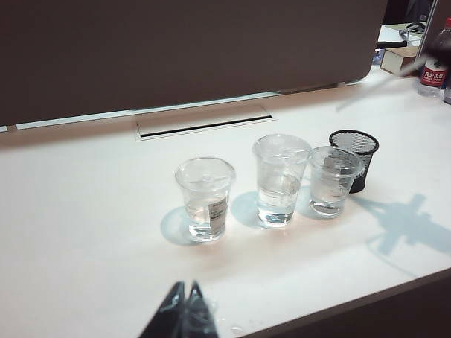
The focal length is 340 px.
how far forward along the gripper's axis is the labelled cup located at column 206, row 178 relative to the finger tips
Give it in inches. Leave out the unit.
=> 15.0
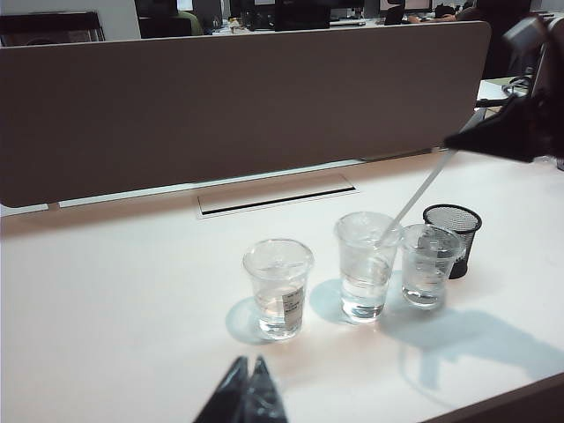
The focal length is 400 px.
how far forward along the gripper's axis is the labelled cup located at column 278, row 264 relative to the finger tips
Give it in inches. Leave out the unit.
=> 14.3
